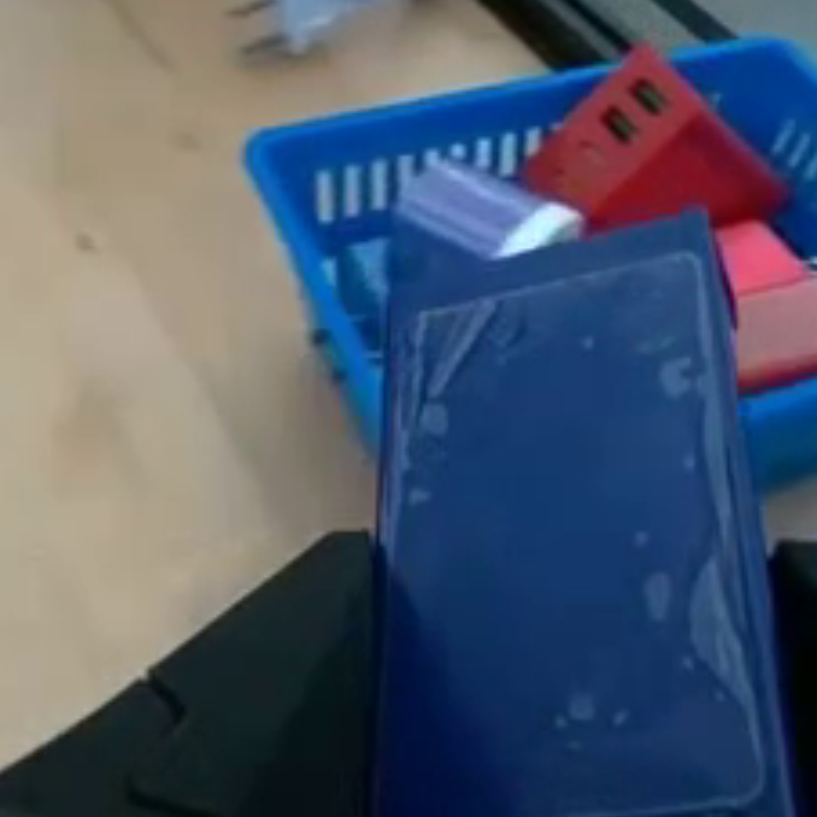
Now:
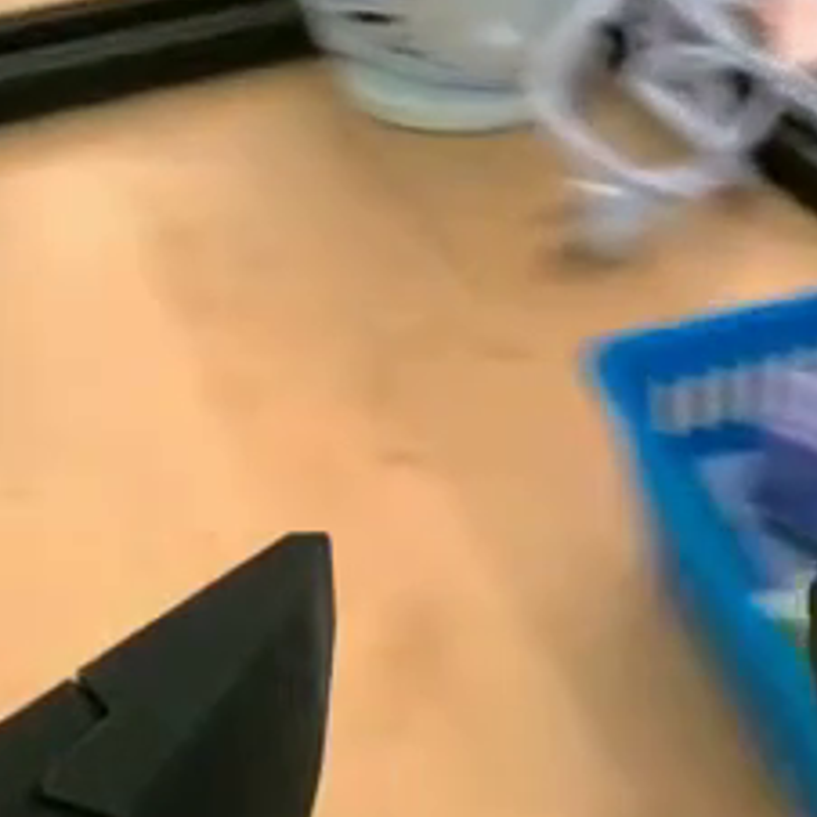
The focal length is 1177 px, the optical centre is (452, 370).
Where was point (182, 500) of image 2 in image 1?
out of view
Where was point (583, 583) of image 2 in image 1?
[250, 357]
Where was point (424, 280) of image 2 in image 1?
[117, 68]
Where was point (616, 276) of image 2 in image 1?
[302, 71]
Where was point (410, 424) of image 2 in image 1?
[95, 210]
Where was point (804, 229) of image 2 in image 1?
[487, 32]
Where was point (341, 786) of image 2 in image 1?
[15, 538]
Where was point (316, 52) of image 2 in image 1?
out of view
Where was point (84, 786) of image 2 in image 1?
on the gripper
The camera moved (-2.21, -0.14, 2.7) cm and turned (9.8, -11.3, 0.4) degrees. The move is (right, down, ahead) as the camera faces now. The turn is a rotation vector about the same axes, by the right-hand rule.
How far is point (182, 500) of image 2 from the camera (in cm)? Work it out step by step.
Same point in image 1: out of view, so can't triangulate
Estimated depth ≈ 30.2 cm
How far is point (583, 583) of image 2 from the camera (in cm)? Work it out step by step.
Same point in image 1: (250, 357)
Lens distortion: small
Without the rotation = (250, 357) rotated by (-9.8, 11.3, -0.4) degrees = (484, 560)
Shift in x = 484 − 583 = -99 px
Pixels from centre = 484 − 452 = 32 px
Depth = (focal length × move right − pixels from centre × move ahead) / shift = (1177 × (-2.21) − 32 × 2.7) / (-99) = (-2601.17 − 86.4) / (-99) = -2687.57 / (-99) = 27.1 cm
